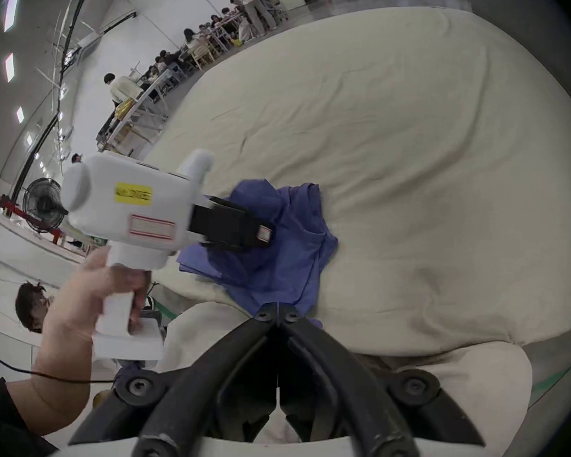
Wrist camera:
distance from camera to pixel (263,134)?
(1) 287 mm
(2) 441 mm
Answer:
(2)
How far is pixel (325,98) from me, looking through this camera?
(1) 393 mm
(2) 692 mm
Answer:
(1)
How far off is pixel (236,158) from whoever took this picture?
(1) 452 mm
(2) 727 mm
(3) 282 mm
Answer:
(1)
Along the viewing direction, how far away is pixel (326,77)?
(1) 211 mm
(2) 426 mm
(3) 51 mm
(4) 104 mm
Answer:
(2)
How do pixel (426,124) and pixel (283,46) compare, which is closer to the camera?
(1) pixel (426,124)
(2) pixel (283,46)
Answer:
(1)
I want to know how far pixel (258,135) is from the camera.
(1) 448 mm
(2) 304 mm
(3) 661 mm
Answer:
(1)
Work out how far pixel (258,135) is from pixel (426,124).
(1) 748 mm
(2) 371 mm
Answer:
(2)
